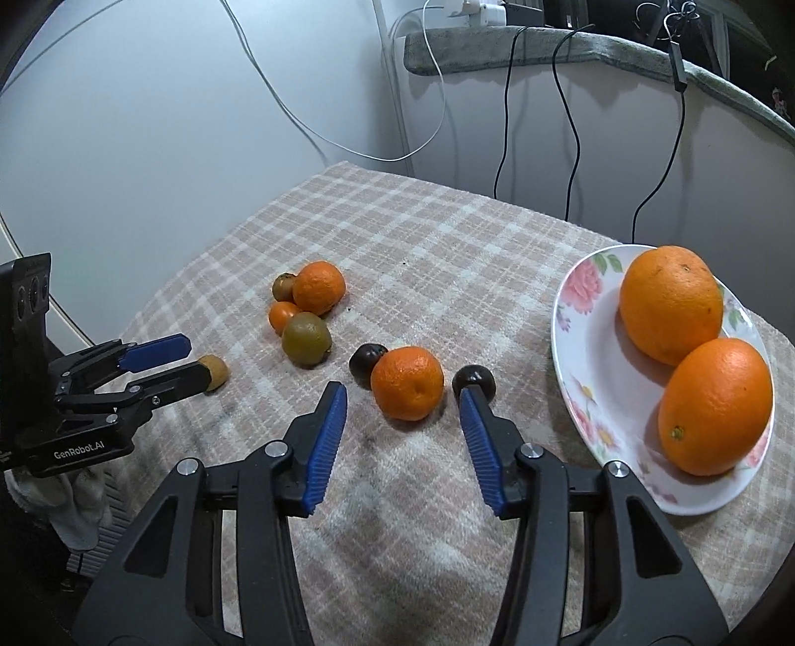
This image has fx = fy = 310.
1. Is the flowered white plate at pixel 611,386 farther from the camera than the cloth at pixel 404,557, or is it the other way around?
The flowered white plate is the farther one.
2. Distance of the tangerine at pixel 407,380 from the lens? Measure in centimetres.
13.9 cm or so.
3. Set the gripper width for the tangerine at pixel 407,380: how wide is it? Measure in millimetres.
36 mm wide.
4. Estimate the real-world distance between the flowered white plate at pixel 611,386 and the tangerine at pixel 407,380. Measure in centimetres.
About 11.5 cm, straight-line.
